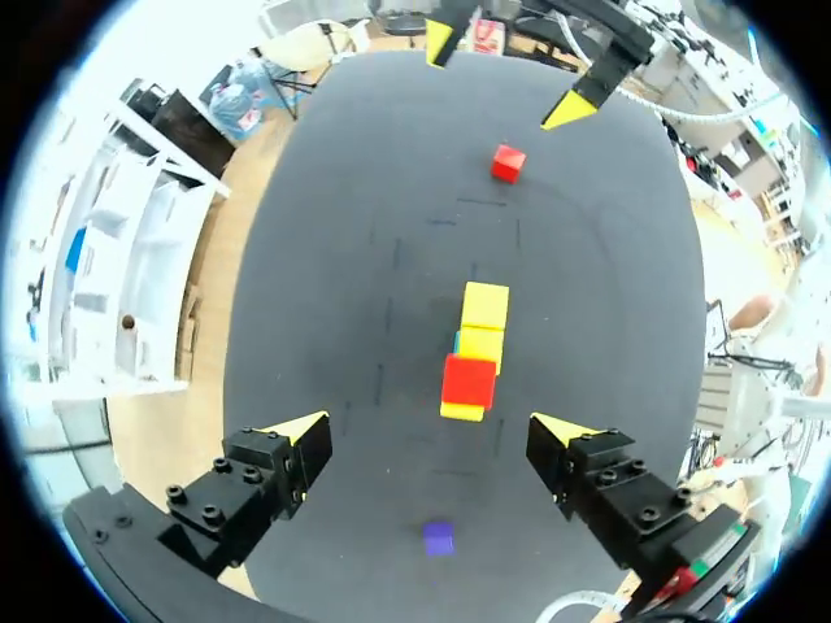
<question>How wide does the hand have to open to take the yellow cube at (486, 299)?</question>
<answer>~0.03 m</answer>
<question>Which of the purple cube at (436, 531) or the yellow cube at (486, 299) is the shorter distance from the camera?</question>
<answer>The yellow cube</answer>
